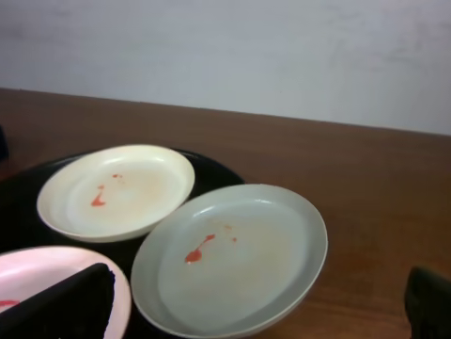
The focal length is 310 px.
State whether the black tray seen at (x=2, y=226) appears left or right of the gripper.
Left
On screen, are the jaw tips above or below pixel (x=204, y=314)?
Above
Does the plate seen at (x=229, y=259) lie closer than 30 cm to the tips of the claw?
Yes
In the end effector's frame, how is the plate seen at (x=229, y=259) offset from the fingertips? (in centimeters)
2.9 cm left, 13.6 cm down, 16.6 cm forward
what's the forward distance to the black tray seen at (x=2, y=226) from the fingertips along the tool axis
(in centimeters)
About 21.9 cm
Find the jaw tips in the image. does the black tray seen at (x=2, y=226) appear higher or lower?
Higher
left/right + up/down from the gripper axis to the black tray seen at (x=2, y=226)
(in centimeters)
30.0 cm left, 13.7 cm down
